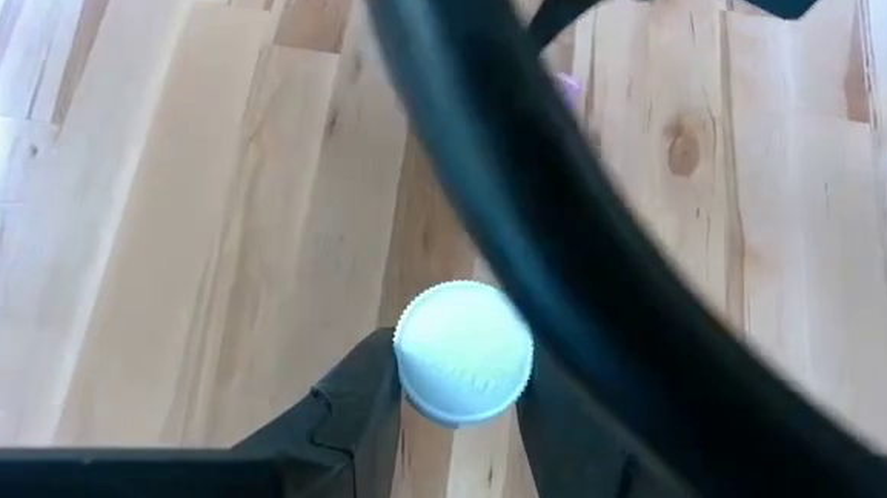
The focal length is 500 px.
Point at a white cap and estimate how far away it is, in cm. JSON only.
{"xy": [463, 338], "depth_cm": 9.3}
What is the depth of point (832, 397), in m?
0.25
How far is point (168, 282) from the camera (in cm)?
24.2
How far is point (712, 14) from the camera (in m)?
0.30
